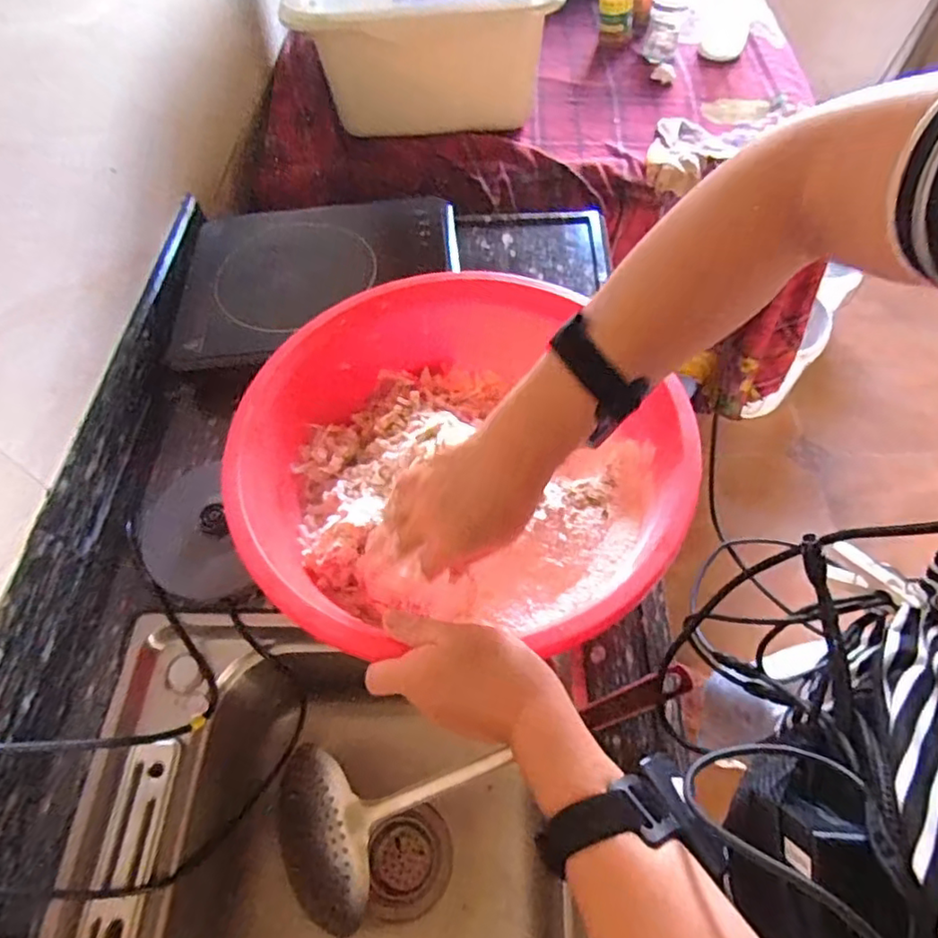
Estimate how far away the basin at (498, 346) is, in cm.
56.3
